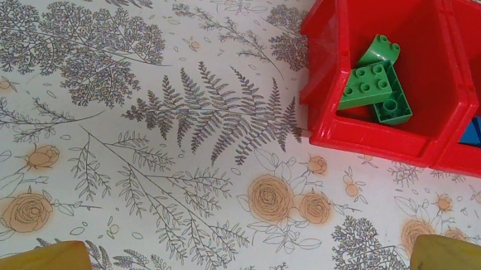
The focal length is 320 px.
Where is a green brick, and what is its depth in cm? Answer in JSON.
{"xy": [394, 111], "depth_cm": 31.1}
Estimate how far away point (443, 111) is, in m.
0.279
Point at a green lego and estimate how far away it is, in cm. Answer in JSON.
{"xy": [367, 88], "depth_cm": 29.9}
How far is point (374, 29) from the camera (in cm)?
36.5
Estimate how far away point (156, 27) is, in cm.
30.6
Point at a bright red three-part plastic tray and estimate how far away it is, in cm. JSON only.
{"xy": [449, 36], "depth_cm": 30.3}
